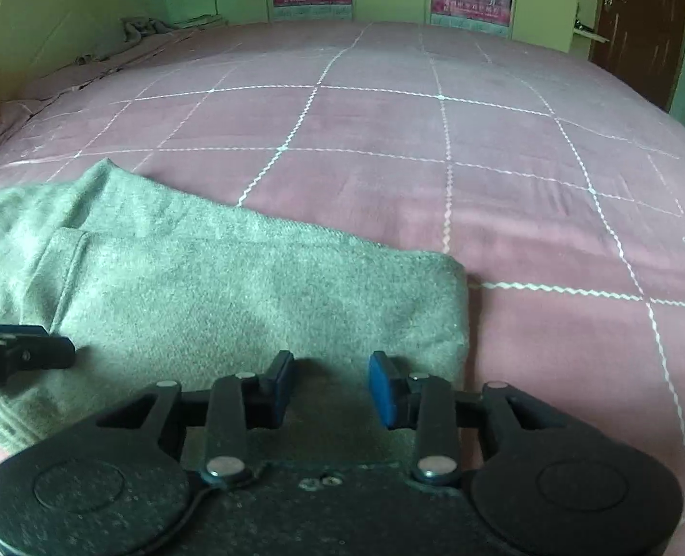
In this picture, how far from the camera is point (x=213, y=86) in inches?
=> 18.4 in
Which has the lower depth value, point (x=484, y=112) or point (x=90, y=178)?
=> point (x=90, y=178)
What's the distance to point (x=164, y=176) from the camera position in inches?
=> 11.7 in
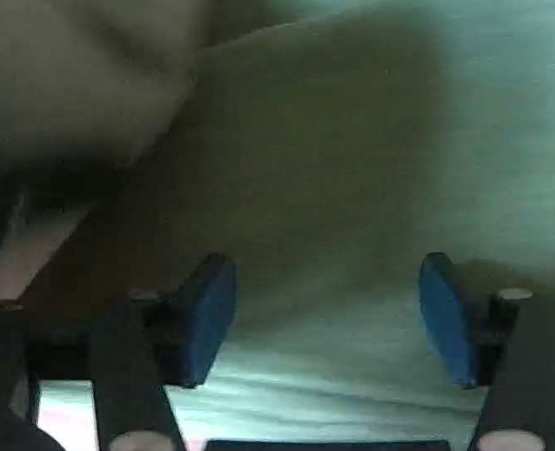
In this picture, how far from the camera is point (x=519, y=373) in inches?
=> 2.9 in
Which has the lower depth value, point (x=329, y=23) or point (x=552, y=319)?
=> point (x=552, y=319)
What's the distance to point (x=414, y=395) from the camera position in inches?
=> 5.7 in
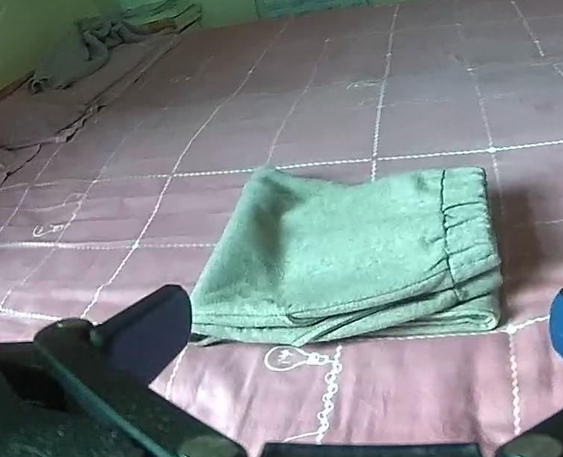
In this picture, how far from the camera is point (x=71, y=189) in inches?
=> 35.4 in
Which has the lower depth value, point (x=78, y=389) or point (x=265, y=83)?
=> point (x=78, y=389)
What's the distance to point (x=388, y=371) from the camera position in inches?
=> 17.9 in
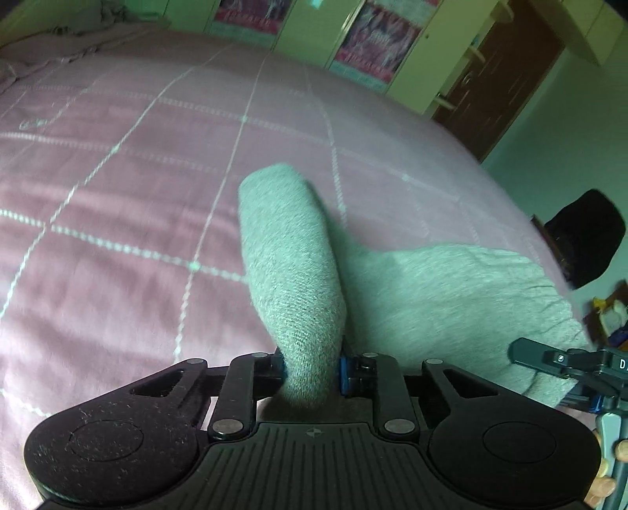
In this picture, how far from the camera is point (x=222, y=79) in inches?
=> 20.3 in
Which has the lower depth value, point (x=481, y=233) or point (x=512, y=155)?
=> point (x=481, y=233)
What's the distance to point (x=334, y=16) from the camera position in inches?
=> 48.2 in
